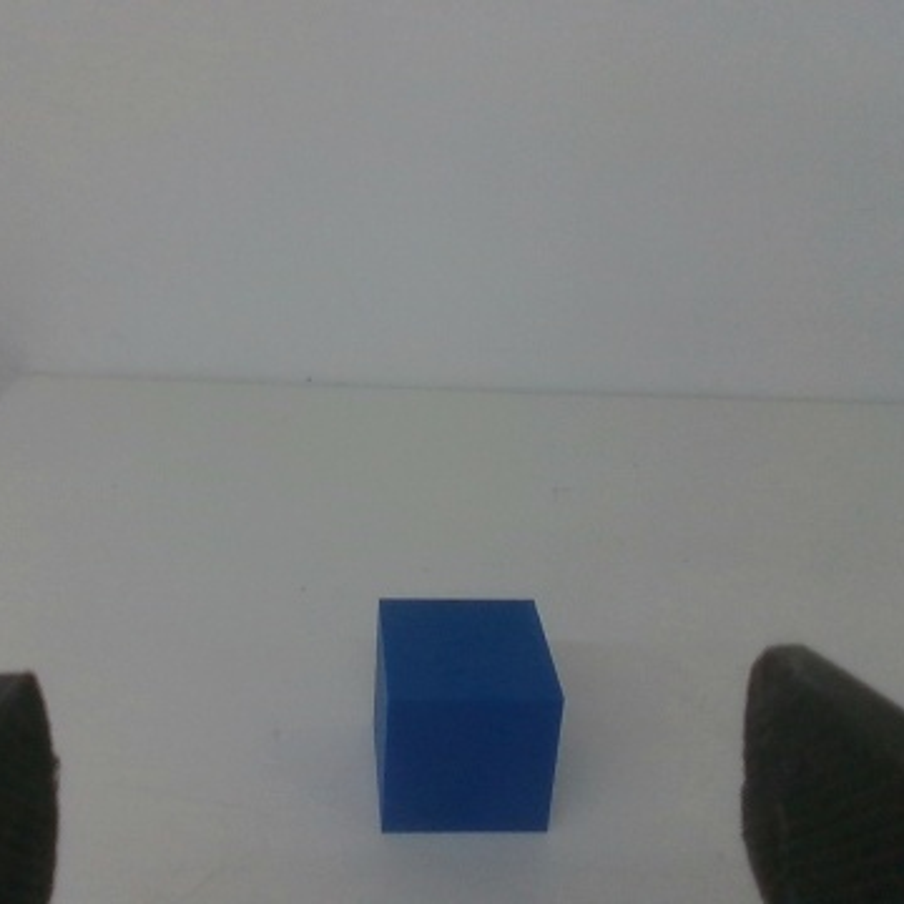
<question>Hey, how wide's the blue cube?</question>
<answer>52 mm</answer>
